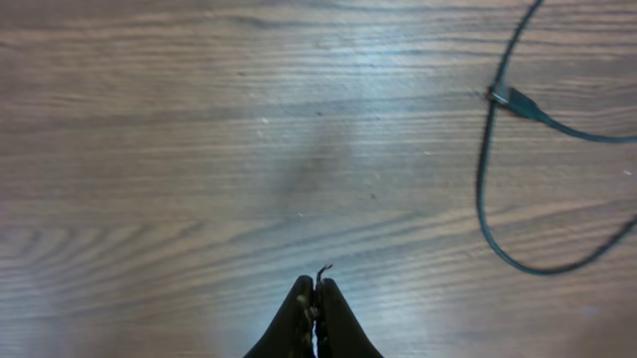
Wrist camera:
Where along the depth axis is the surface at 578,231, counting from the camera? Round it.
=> I'd say 26 centimeters.
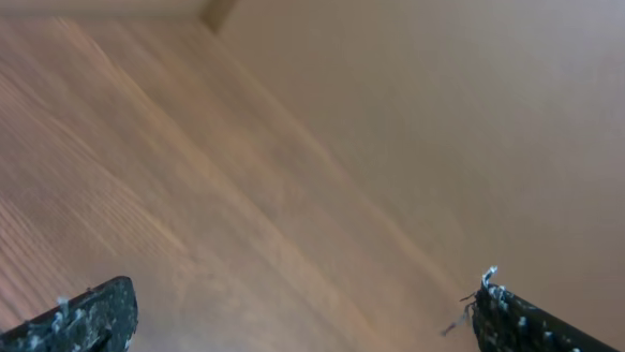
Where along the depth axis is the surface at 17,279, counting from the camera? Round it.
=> I'd say 33 centimeters.
